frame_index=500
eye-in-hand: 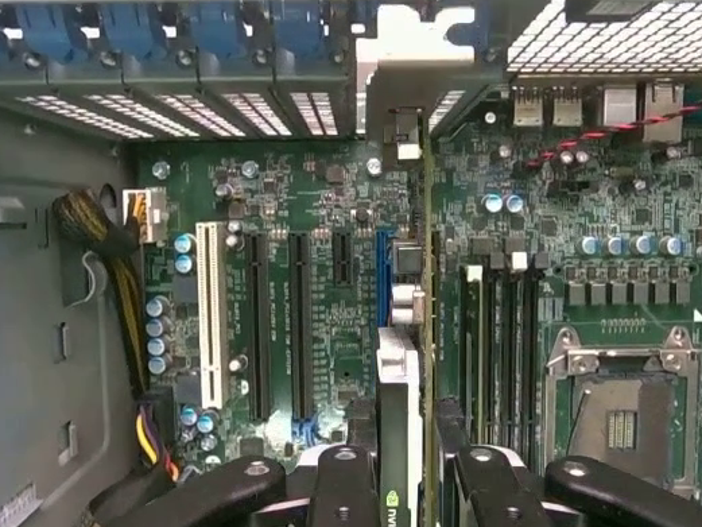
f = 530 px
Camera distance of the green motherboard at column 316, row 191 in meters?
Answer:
0.251 metres
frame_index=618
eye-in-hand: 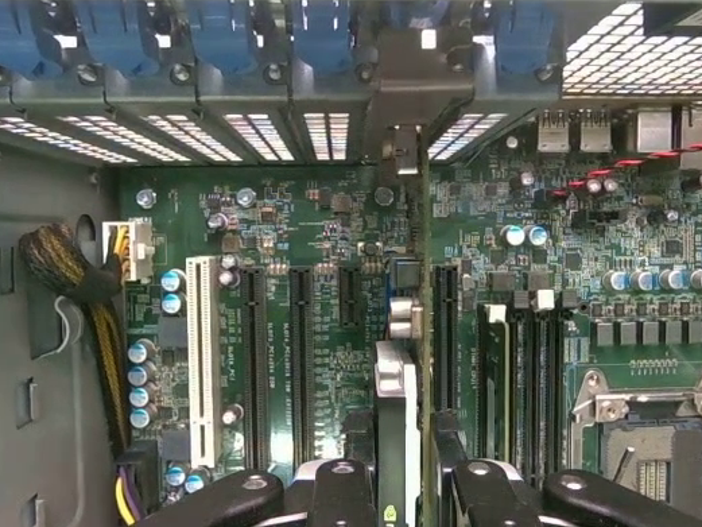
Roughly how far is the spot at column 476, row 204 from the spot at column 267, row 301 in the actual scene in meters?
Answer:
0.099 metres
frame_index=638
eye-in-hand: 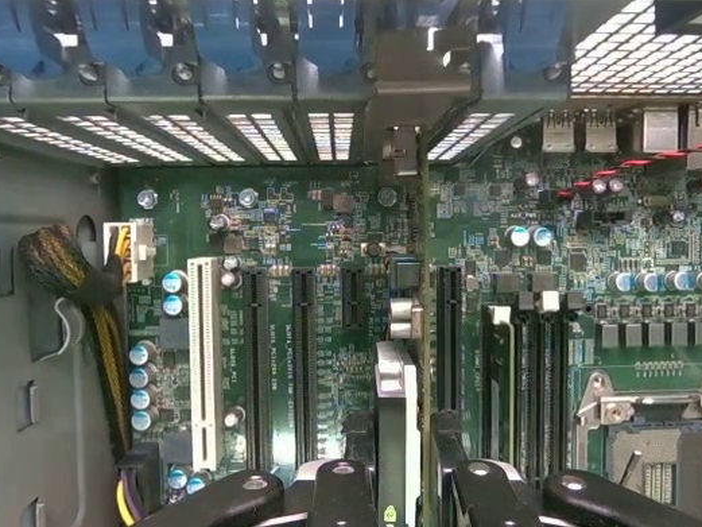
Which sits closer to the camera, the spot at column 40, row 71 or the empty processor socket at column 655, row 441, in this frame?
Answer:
the spot at column 40, row 71
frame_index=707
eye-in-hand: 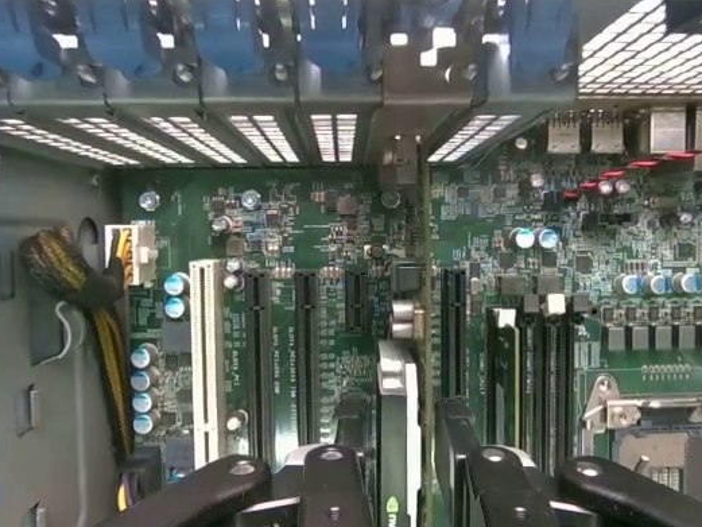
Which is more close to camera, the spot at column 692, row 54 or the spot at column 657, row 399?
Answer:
the spot at column 692, row 54
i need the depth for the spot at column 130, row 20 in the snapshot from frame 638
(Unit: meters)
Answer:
0.101 metres
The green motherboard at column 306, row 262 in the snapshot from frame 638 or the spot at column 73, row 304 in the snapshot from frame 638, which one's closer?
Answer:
the spot at column 73, row 304 in the snapshot from frame 638
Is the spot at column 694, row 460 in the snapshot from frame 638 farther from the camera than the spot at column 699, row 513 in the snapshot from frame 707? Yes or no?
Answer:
yes
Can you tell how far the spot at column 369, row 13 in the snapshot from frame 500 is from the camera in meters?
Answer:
0.135 metres
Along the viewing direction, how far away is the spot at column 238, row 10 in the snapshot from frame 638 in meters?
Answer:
0.101 metres
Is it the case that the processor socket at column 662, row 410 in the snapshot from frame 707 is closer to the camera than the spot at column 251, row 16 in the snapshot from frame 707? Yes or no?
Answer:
no
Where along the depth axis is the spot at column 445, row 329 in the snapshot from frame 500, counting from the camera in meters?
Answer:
0.255 metres
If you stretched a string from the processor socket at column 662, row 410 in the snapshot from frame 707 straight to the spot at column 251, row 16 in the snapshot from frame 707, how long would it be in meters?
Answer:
0.229 metres
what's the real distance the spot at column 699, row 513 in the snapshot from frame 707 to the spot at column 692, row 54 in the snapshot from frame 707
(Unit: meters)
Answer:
0.122 metres
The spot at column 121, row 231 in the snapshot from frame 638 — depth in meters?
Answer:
0.200 metres
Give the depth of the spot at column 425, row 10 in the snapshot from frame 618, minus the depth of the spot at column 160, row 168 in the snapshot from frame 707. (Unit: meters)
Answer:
-0.111 metres
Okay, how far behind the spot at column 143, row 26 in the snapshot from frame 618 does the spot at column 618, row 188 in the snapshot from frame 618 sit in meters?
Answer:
0.122 metres
